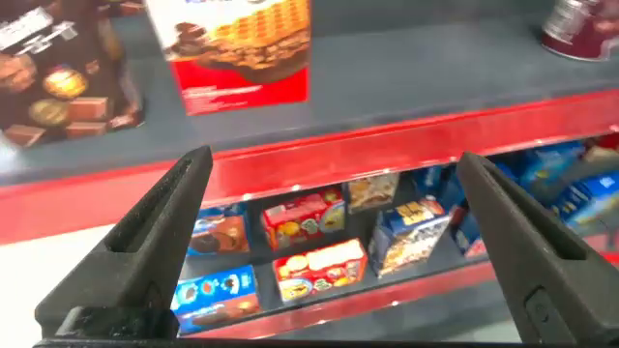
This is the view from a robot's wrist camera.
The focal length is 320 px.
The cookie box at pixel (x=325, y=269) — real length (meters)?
0.148 m
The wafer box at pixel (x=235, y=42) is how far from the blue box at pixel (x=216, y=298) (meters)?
0.388 m
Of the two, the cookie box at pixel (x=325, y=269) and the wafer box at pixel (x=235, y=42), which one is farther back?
the cookie box
